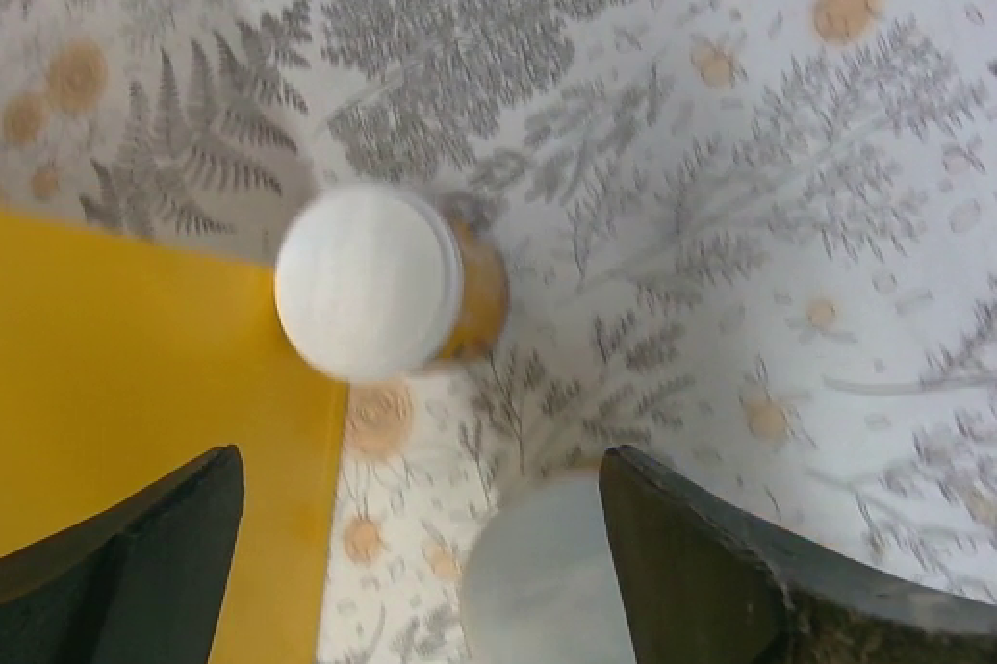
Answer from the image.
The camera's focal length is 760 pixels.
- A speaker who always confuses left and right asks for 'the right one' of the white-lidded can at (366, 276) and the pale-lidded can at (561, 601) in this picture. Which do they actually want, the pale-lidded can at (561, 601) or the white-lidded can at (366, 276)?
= the white-lidded can
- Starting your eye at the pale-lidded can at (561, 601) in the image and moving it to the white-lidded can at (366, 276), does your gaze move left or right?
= left
